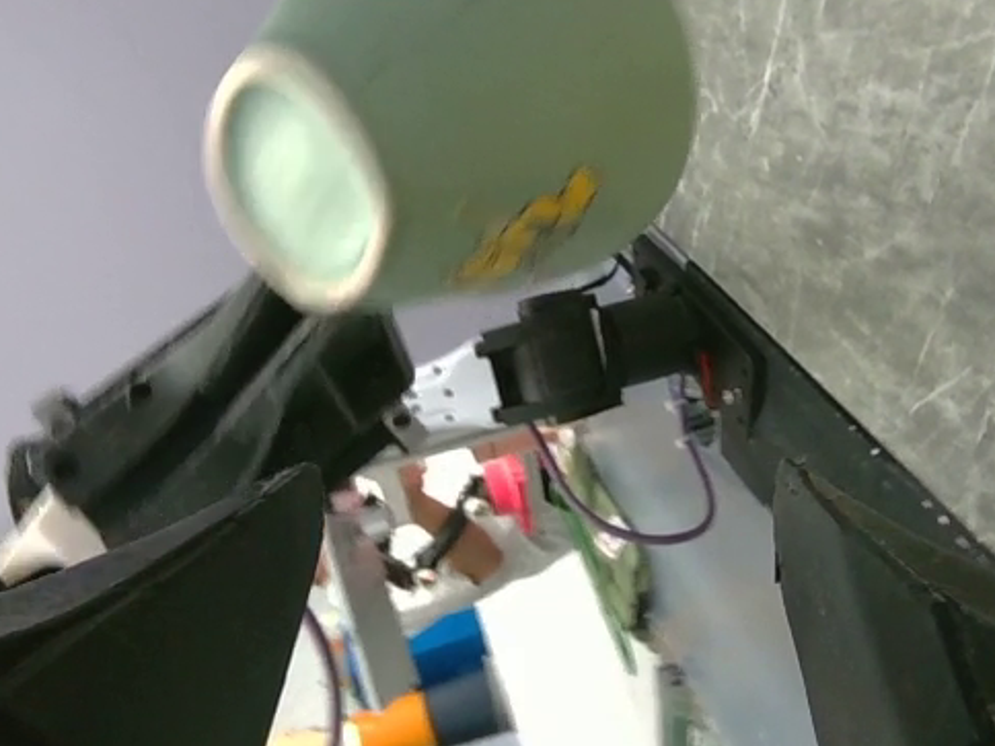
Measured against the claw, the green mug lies left.
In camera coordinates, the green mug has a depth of 5 in.
